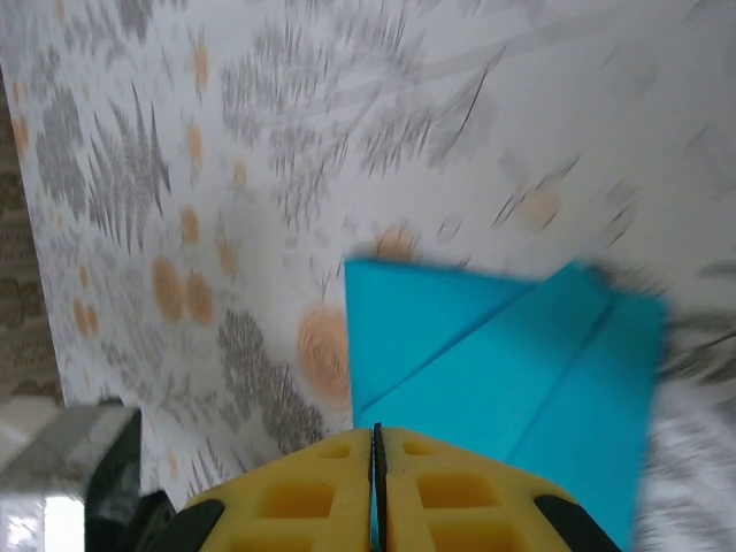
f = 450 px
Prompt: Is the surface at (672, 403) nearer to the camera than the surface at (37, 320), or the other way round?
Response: the surface at (672, 403)

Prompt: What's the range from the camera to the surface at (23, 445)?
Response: 13 cm

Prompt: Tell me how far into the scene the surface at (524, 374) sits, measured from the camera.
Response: 12 cm

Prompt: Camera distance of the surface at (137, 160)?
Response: 27 cm

